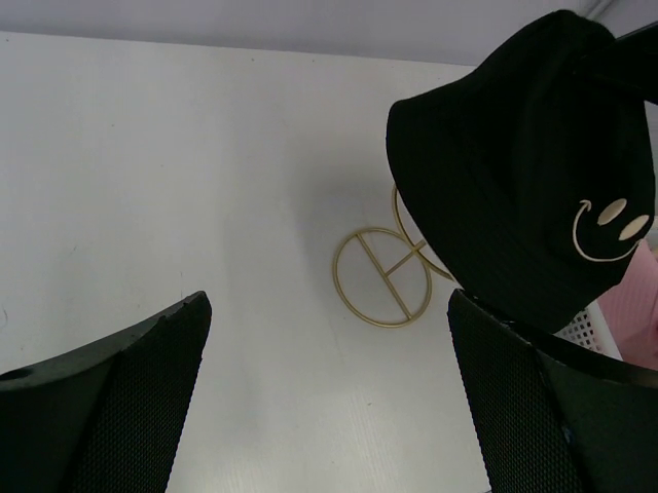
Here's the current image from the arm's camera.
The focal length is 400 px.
Q1. Would you say the hat @ <535, 164> lies more than 500 mm from where the camera is?
A1. No.

Q2. depth of pixel <32, 131>
Roughly is fine.
A2. 479 mm, roughly.

Q3. In three-dimensional space, how far apart are the hat @ <535, 164> and pixel <32, 131>? Roughly is fine.
A3. They're about 549 mm apart.

Q4. How much distance separates the camera from pixel <59, 225>? Roughly is fine.
A4. Close to 443 mm.

Q5. Camera distance of pixel <511, 149>? Roughly is fine.
A5. 280 mm or so.

Q6. Compute the depth of pixel <123, 362> in camera coordinates. Roughly is fine.
A6. That's 87 mm.

